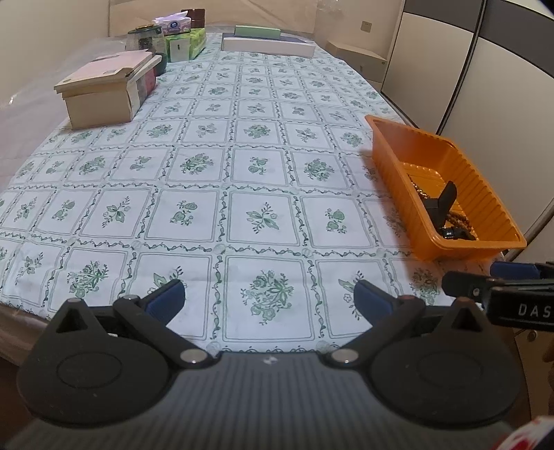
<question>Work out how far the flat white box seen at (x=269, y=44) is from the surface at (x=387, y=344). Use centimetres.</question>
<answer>104.5 centimetres</answer>
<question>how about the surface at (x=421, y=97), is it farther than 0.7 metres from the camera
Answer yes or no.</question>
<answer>Yes</answer>
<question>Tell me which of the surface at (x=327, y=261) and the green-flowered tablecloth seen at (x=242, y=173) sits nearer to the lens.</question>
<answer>The surface at (x=327, y=261)</answer>
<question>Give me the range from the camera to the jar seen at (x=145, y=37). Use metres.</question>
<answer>0.526 metres</answer>
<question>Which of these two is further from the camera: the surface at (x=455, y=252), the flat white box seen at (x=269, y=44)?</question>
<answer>The flat white box seen at (x=269, y=44)</answer>
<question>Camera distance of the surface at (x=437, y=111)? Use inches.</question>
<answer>51.1 inches</answer>
